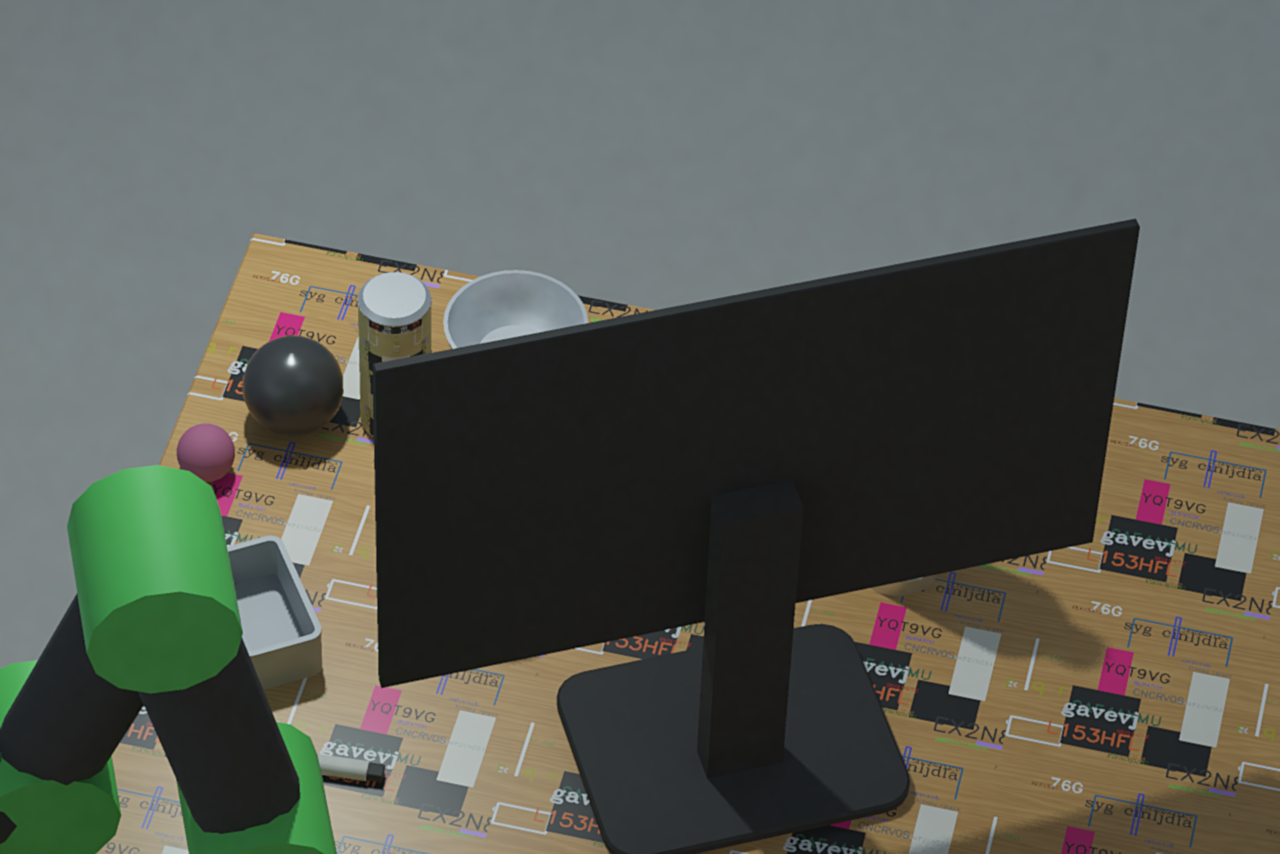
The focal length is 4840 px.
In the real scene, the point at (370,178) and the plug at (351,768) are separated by 1.51 m, point to point.
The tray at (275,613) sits 3.45 m from the camera.
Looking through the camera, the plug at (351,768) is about 3.35 m away.
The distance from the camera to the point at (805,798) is 3.34 m.
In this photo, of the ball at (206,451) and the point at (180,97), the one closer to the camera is the ball at (206,451).
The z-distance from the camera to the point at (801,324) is 3.07 m.
